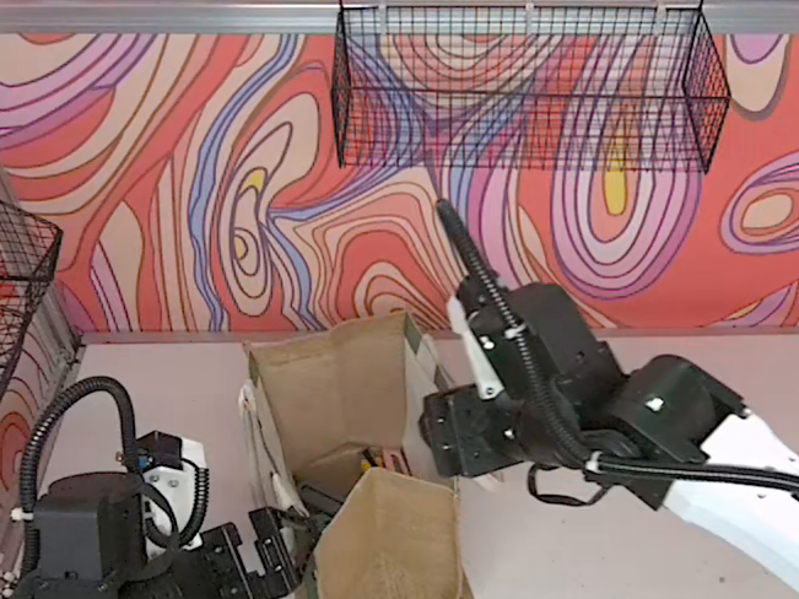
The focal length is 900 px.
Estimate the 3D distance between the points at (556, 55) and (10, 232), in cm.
59.3
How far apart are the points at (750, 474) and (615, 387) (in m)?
0.099
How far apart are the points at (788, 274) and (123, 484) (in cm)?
92.9
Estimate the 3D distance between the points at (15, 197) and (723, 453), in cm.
93.2
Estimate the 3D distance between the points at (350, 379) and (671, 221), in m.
0.470
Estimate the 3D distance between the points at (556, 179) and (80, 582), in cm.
75.4
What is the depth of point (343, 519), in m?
0.779
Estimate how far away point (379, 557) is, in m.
0.916
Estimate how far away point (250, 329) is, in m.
1.245
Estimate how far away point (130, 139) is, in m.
1.037
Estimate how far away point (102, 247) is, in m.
1.152
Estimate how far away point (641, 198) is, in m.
1.110
